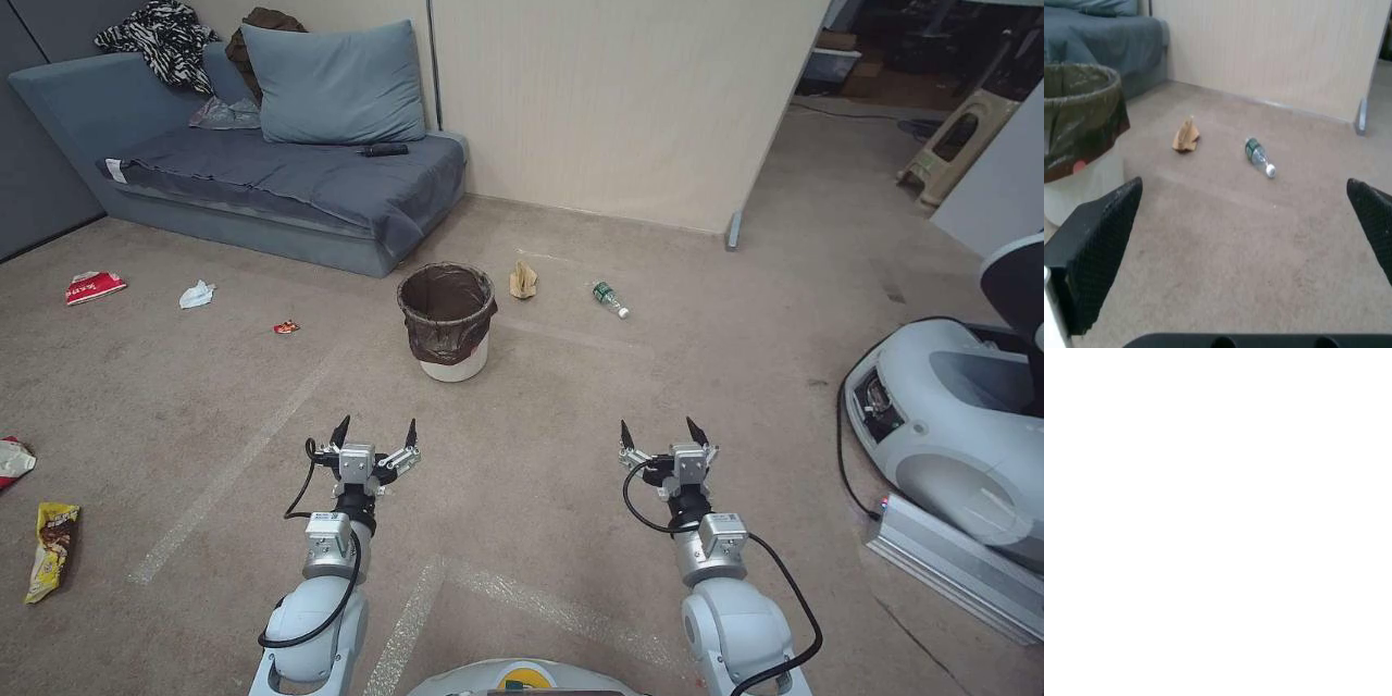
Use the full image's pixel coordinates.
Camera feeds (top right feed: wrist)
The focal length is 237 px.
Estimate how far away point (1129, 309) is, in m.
0.426
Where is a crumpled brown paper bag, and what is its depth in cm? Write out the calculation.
Location: (1186, 136)
Endpoints: (1177, 131), (1198, 138)
Apparent size = √((1198 - 1177)² + (138 - 131)²) = 22 px
Real size ≈ 8.4 cm
Distance = focal length · real size / apparent size = 237 · 8.4 / 22 = 90.5 cm
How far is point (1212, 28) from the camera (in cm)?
140.0
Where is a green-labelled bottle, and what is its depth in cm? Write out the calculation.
Location: (1259, 156)
Endpoints: (1247, 139), (1270, 178)
Apparent size = √((1270 - 1247)² + (178 - 139)²) = 45 px
Real size ≈ 15.3 cm
Distance = focal length · real size / apparent size = 237 · 15.3 / 45 = 80.6 cm
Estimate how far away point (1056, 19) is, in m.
0.964
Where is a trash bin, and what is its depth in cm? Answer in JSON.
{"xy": [1064, 135], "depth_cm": 46.0}
